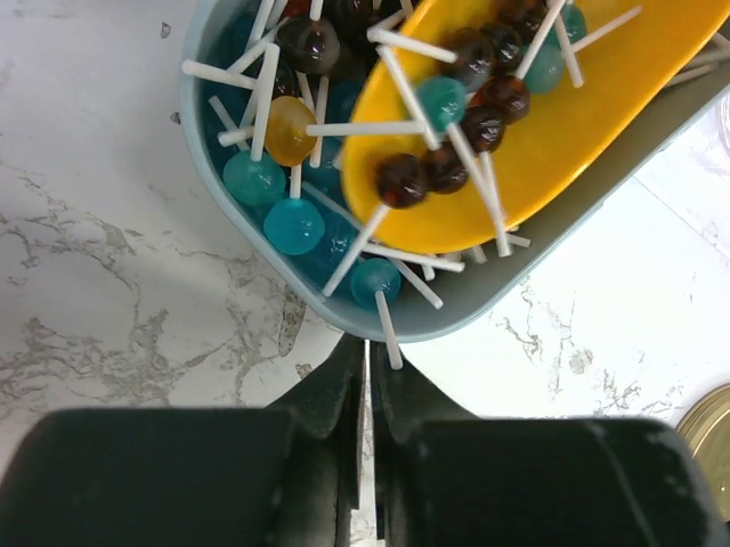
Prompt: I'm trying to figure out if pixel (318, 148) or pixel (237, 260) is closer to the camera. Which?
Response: Pixel (318, 148)

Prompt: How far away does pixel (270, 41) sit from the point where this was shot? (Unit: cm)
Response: 10.4 cm

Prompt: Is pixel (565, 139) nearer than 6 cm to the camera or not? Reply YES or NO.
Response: NO

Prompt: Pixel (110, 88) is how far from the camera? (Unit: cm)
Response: 12.1 cm

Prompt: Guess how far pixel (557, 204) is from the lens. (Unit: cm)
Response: 13.2 cm

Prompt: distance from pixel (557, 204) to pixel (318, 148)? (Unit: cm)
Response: 7.2 cm

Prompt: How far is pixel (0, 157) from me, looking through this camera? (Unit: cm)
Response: 11.7 cm

